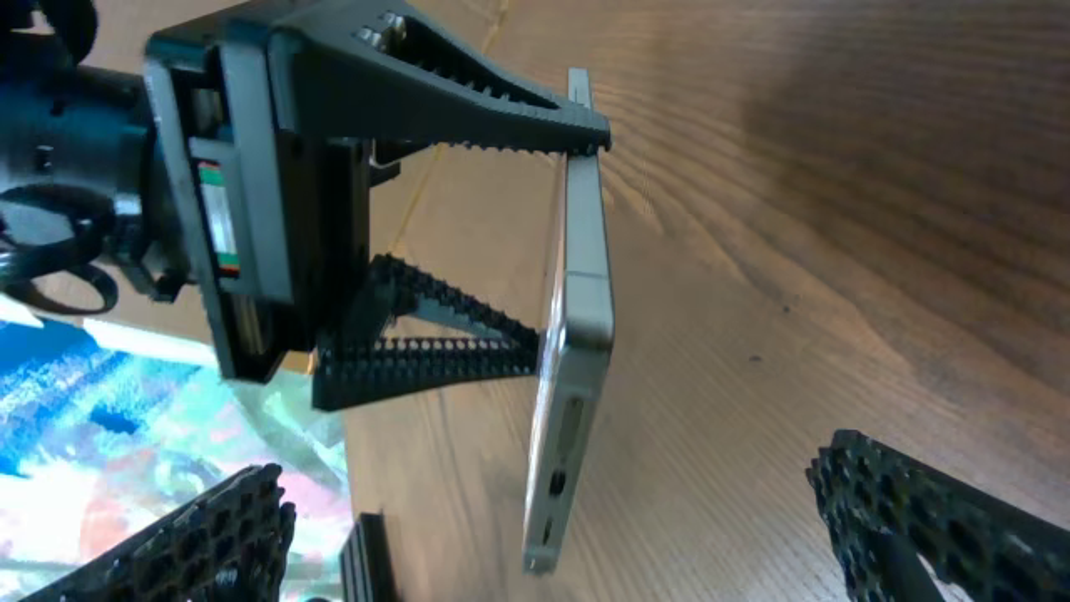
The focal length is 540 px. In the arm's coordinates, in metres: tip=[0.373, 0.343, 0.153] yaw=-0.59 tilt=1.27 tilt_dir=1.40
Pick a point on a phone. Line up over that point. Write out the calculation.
Phone: pixel (577, 340)
Where the gripper would land: (927, 589)
Error right in the image ≈ 0.024 m (measured parallel to the ground, though from here the point appears left of the landing spot)
Error up in the image ≈ 0.017 m
Image right, in the arm's axes = (cos(yaw), sin(yaw)) = (cos(-0.59), sin(-0.59)) = (0.831, -0.556)
Image up, in the arm's axes = (-sin(yaw), cos(yaw)) = (0.556, 0.831)
Move = error right × image right + error up × image up = 0.024 × (0.831, -0.556) + 0.017 × (0.556, 0.831) = (0.029, 0.001) m
New position = tip + move = (0.373, 0.343) + (0.029, 0.001) = (0.402, 0.344) m
Distance to move = √(0.029² + 0.001²) = 0.029 m
Lined up to begin with (within 0.02 m)? 0.029 ≥ 0.02, so no
